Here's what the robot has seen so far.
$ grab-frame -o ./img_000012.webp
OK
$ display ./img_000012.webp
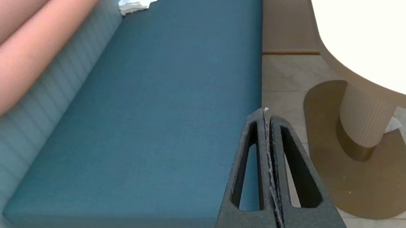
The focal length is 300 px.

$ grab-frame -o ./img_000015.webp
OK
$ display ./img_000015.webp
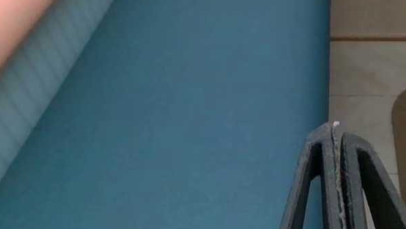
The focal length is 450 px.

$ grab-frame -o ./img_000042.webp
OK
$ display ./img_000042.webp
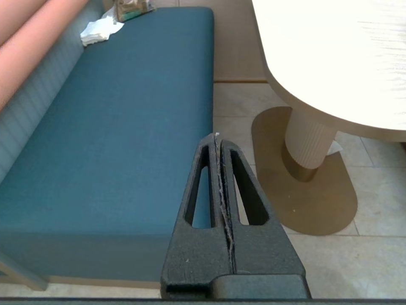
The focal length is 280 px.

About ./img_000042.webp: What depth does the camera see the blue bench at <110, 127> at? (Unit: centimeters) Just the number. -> 72.0
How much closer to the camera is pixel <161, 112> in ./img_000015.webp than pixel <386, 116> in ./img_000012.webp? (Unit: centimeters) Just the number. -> 17.0
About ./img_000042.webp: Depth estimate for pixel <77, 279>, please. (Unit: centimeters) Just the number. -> 76.3
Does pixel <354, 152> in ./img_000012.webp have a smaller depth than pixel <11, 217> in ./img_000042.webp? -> No.
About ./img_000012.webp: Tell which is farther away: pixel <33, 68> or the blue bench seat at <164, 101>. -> blue bench seat at <164, 101>
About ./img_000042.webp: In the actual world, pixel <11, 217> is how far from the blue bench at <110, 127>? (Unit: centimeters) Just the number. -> 30.7
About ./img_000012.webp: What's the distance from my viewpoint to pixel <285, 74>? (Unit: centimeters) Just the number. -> 152.6
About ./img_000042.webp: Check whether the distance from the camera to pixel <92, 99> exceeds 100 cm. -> No.
